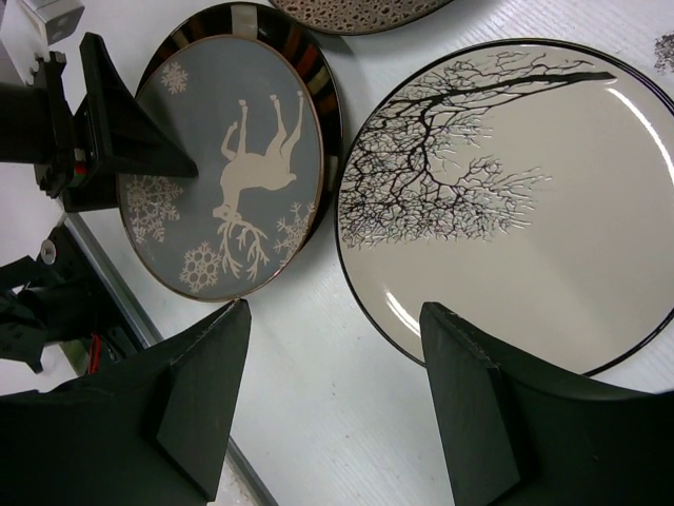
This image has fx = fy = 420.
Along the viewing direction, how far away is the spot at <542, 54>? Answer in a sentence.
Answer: The depth is 9.6 inches.
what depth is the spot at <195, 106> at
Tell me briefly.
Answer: About 13.9 inches from the camera.
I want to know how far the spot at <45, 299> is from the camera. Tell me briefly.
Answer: Somewhere near 16.1 inches.
